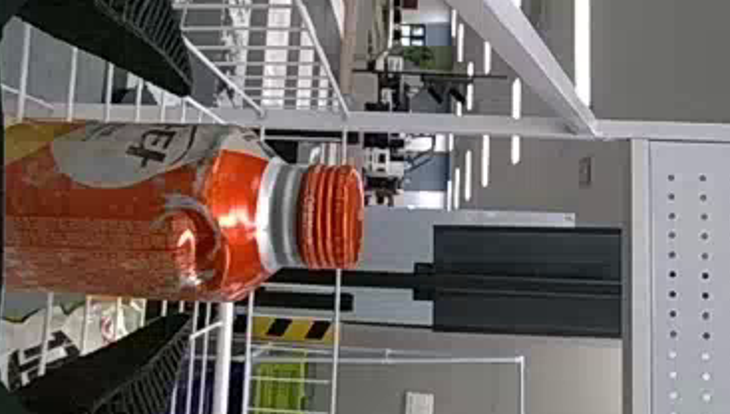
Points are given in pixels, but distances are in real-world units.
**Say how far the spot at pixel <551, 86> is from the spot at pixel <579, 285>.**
1.18 m

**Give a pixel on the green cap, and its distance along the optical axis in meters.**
Not in the image

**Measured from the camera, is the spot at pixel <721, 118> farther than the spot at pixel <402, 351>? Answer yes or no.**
Yes

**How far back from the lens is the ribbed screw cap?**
0.14 m

